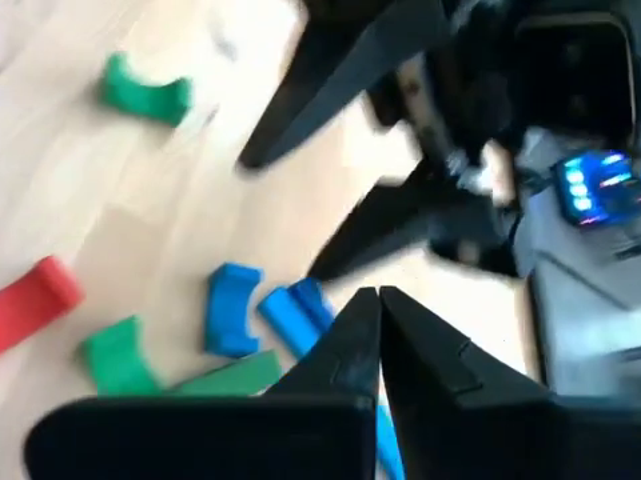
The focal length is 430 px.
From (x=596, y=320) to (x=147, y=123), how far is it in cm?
310.9

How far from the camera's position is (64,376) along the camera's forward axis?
0.822 feet

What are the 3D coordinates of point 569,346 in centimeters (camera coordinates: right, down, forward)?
(140.8, 59.9, 239.4)

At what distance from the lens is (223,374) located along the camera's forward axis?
0.293m

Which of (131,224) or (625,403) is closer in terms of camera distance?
(625,403)

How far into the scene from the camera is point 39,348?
0.817 ft

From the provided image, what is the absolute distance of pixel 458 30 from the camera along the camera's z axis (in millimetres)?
159

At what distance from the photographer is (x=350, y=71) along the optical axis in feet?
0.456

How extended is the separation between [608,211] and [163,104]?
349.9 cm

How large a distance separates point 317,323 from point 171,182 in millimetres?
161

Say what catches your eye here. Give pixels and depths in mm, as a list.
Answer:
- red arch [4,314]: 234 mm

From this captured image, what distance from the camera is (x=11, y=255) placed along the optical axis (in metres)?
0.258

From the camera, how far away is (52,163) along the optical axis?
11.52 inches

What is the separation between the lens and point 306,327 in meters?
0.347

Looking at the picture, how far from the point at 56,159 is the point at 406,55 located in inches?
10.12

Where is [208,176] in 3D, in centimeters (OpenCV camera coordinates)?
(-9.3, -5.3, 36.5)

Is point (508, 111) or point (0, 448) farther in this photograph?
point (0, 448)

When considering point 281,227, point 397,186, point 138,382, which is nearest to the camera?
point 397,186
